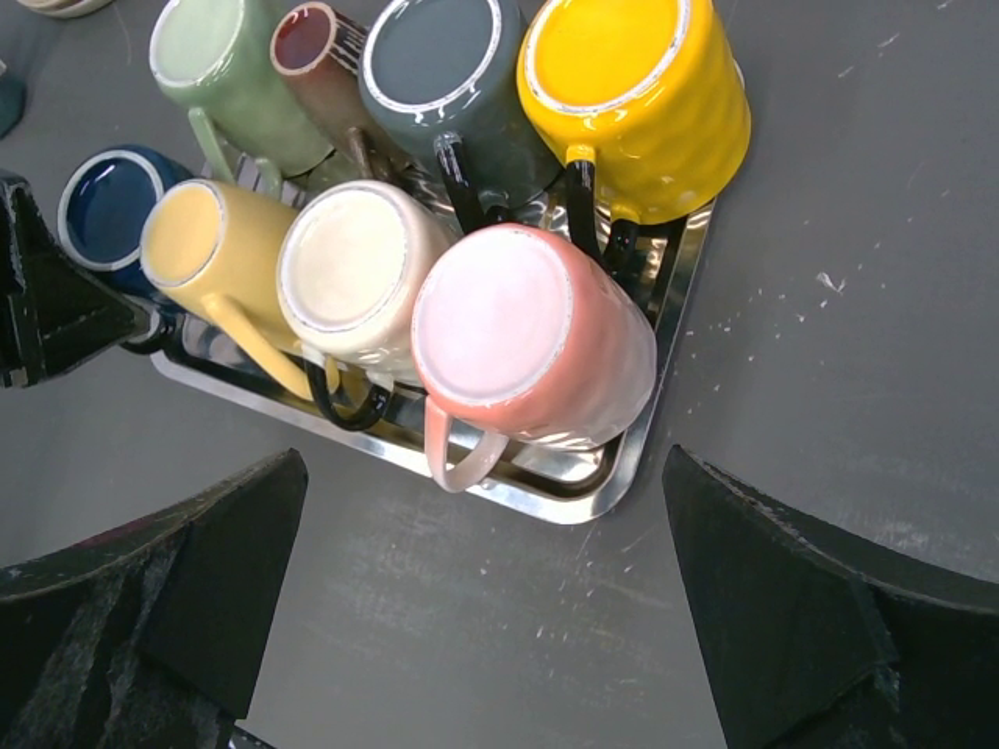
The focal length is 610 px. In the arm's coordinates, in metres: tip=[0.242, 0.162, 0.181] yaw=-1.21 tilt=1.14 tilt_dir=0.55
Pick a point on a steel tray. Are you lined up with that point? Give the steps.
Steel tray: at (632, 470)
Where the gripper would land if lowered straight down: (613, 493)
Error right in the picture ≈ 0.009 m
Error up in the picture ≈ 0.010 m
Picture right, in the arm's axes = (cos(yaw), sin(yaw)) = (cos(-1.21), sin(-1.21)) = (0.353, -0.936)
Picture up, in the arm's axes = (-sin(yaw), cos(yaw)) = (0.936, 0.353)
Move = error right × picture right + error up × picture up = 0.009 × (0.353, -0.936) + 0.010 × (0.936, 0.353) = (0.013, -0.005) m
Goal = tip + move = (0.242, 0.162) + (0.013, -0.005) = (0.255, 0.157) m
Distance to move = √(0.013² + (-0.005)²) = 0.014 m
Lined up (within 0.02 m)? 0.014 < 0.02, so yes
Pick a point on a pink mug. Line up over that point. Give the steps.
Pink mug: at (531, 334)
Where the gripper would land if lowered straight down: (613, 493)
Error right in the picture ≈ -0.011 m
Error up in the picture ≈ 0.053 m
Picture right, in the arm's axes = (cos(yaw), sin(yaw)) = (cos(-1.21), sin(-1.21)) = (0.353, -0.936)
Picture up, in the arm's axes = (-sin(yaw), cos(yaw)) = (0.936, 0.353)
Move = error right × picture right + error up × picture up = -0.011 × (0.353, -0.936) + 0.053 × (0.936, 0.353) = (0.046, 0.029) m
Goal = tip + move = (0.242, 0.162) + (0.046, 0.029) = (0.288, 0.191) m
Distance to move = √(0.046² + 0.029²) = 0.054 m
Already lined up (within 0.02 m)? 0.054 ≥ 0.02, so no
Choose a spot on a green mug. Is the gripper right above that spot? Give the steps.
Green mug: at (220, 64)
Where the gripper would land if lowered straight down: (613, 493)
Error right in the picture ≈ -0.184 m
Error up in the picture ≈ 0.226 m
Picture right, in the arm's axes = (cos(yaw), sin(yaw)) = (cos(-1.21), sin(-1.21)) = (0.353, -0.936)
Picture up, in the arm's axes = (-sin(yaw), cos(yaw)) = (0.936, 0.353)
Move = error right × picture right + error up × picture up = -0.184 × (0.353, -0.936) + 0.226 × (0.936, 0.353) = (0.147, 0.252) m
Goal = tip + move = (0.242, 0.162) + (0.147, 0.252) = (0.389, 0.414) m
Distance to move = √(0.147² + 0.252²) = 0.292 m
Lined up (within 0.02 m)? 0.292 ≥ 0.02, so no
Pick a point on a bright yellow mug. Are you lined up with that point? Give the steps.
Bright yellow mug: at (625, 86)
Where the gripper would land if lowered straight down: (613, 493)
Error right in the picture ≈ 0.029 m
Error up in the picture ≈ 0.150 m
Picture right, in the arm's axes = (cos(yaw), sin(yaw)) = (cos(-1.21), sin(-1.21)) = (0.353, -0.936)
Picture up, in the arm's axes = (-sin(yaw), cos(yaw)) = (0.936, 0.353)
Move = error right × picture right + error up × picture up = 0.029 × (0.353, -0.936) + 0.150 × (0.936, 0.353) = (0.151, 0.026) m
Goal = tip + move = (0.242, 0.162) + (0.151, 0.026) = (0.393, 0.188) m
Distance to move = √(0.151² + 0.026²) = 0.153 m
Lined up (within 0.02 m)? 0.153 ≥ 0.02, so no
